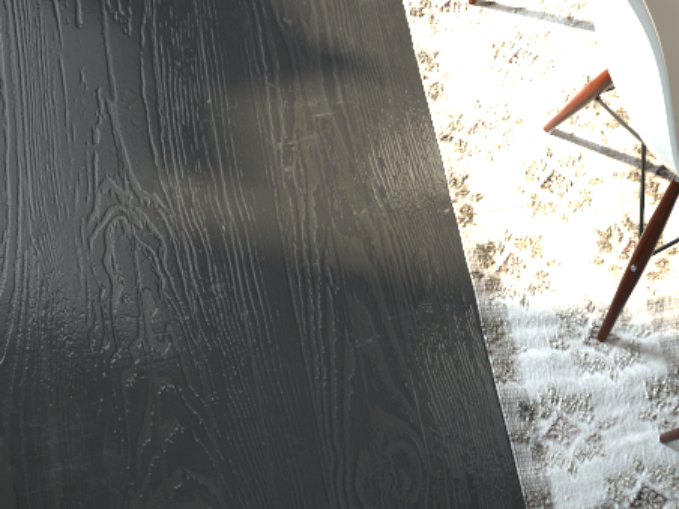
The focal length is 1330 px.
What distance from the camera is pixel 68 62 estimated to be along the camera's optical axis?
229 centimetres

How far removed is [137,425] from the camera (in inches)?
78.2

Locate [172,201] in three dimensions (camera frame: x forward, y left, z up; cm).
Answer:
(216, 26, 8)

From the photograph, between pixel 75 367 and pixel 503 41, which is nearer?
pixel 75 367

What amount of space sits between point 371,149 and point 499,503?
0.63 metres

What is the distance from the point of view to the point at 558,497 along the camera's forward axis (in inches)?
75.0

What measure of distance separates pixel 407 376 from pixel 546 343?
8.6 inches

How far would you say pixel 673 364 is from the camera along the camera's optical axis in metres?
1.99

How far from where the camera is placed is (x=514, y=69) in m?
2.26

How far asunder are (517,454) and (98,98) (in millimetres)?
909

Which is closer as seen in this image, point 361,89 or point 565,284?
point 565,284

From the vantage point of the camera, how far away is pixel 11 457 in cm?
197

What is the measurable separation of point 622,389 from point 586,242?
257mm

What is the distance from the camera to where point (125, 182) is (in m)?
2.18

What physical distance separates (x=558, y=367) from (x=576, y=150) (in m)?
0.39

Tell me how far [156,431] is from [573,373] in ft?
2.04

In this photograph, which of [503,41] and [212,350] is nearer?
[212,350]

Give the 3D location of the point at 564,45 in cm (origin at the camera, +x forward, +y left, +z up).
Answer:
(228, -39, 36)

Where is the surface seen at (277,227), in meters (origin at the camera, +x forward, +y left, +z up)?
(2.13, 0.10, 0.04)

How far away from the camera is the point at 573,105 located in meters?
2.08

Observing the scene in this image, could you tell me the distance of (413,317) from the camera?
2.05 metres
